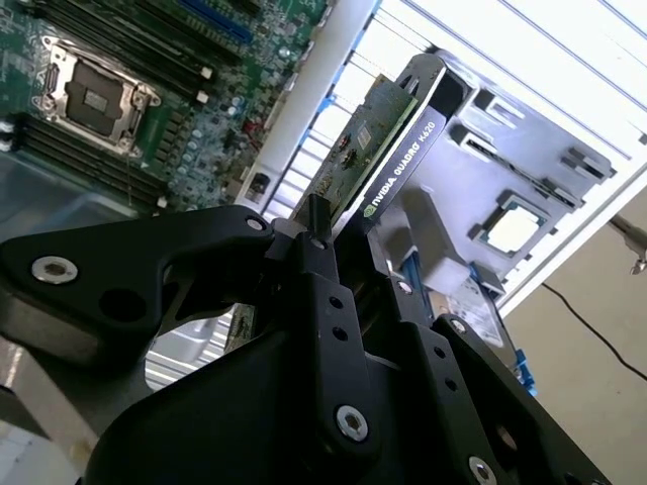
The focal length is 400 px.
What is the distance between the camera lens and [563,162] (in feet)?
1.287

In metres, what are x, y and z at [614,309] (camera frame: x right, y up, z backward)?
(1.153, -0.270, -1.563)

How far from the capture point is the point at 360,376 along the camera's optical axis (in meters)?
0.072

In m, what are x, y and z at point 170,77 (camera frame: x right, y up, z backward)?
(-0.131, 0.142, -0.343)

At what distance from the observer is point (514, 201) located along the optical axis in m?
0.401

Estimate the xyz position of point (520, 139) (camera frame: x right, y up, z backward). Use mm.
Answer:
(191, 98, -383)

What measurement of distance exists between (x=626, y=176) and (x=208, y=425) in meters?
0.489

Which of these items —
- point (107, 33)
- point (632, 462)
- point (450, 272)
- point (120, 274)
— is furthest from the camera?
point (632, 462)

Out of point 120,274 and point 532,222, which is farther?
point 532,222

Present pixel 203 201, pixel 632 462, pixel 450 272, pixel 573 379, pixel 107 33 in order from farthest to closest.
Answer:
pixel 632 462
pixel 573 379
pixel 203 201
pixel 107 33
pixel 450 272

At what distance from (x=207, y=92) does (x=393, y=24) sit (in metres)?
0.170

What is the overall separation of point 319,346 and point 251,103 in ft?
1.056

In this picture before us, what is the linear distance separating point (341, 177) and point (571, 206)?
0.351 meters

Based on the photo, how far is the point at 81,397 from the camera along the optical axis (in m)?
0.062

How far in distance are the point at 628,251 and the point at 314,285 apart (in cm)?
174.0

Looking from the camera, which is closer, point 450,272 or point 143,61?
point 450,272

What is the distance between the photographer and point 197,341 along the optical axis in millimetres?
307

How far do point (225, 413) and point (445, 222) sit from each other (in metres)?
0.400

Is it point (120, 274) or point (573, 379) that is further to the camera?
point (573, 379)

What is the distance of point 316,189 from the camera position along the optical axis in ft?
0.540

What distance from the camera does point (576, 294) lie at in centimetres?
152.6

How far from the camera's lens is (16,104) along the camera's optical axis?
0.360m

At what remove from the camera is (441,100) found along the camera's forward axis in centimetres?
12.6
